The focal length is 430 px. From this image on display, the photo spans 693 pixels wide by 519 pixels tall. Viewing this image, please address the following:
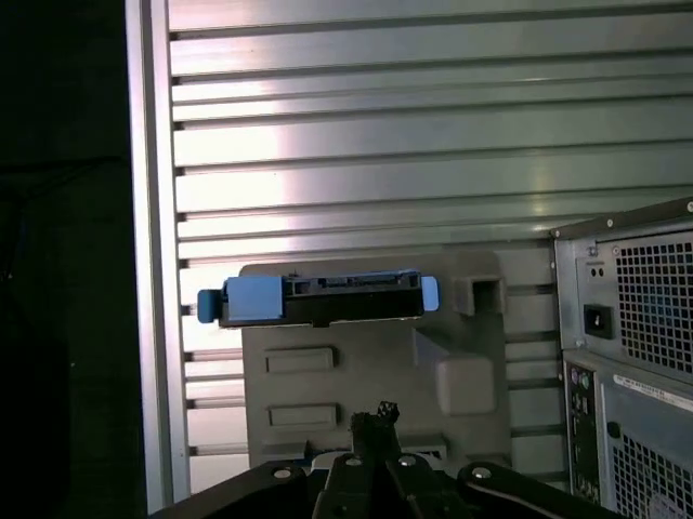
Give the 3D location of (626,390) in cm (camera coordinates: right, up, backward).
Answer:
(17.9, -8.0, -27.0)

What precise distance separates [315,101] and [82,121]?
112.9cm

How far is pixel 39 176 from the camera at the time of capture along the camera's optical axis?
3.713ft

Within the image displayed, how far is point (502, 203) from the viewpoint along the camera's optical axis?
36.6 centimetres

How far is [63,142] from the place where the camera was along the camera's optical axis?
119.8 cm

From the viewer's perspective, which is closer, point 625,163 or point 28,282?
point 625,163

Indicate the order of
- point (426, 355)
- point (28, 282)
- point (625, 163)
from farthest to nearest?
1. point (28, 282)
2. point (625, 163)
3. point (426, 355)

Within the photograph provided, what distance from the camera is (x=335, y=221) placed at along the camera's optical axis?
366mm

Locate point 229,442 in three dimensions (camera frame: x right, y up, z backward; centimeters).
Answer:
(-9.8, -15.0, -36.0)

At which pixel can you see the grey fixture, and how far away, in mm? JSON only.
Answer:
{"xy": [368, 367], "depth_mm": 352}

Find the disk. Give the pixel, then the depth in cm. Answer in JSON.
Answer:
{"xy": [319, 298], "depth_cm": 21.0}

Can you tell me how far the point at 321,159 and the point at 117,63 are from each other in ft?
3.788

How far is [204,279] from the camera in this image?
1.199 feet

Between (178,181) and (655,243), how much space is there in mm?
355

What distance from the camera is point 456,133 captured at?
36.8 centimetres

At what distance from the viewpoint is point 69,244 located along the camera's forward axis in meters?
1.183

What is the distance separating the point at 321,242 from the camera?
365mm

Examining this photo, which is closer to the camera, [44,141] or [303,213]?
[303,213]

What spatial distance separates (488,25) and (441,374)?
0.313m
